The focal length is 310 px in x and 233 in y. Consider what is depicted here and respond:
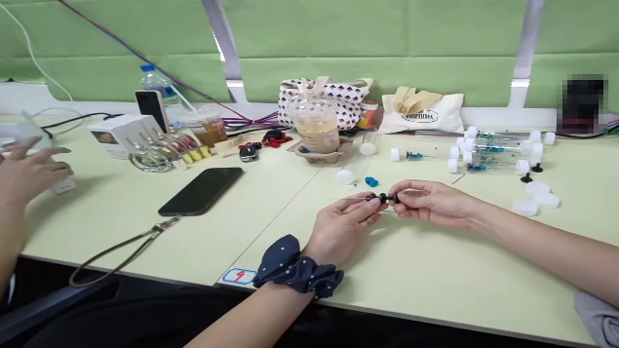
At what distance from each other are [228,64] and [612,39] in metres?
0.92

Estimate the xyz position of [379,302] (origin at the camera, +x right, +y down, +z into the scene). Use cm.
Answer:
(8.0, 18.7, 35.4)

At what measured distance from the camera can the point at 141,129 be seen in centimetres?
85.3

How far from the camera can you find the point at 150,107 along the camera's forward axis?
38.52 inches

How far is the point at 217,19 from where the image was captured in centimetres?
85.1

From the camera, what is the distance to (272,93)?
85.6cm

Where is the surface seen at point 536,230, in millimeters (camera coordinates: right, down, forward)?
(245, 84, 297)

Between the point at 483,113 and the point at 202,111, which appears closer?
the point at 483,113

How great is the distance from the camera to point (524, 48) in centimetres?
57.3

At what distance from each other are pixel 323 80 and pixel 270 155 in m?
0.26

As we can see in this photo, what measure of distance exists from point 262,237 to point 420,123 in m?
0.47

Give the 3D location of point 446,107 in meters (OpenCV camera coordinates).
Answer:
(0.320, -0.207, 0.663)

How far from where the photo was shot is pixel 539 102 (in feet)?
1.92

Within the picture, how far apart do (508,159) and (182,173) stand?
2.225 feet

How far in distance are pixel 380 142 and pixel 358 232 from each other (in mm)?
351

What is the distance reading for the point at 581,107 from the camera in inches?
21.50

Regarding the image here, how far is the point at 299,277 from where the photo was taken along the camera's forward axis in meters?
0.34

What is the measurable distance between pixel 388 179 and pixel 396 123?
0.803ft

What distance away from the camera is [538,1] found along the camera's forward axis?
49.8 cm
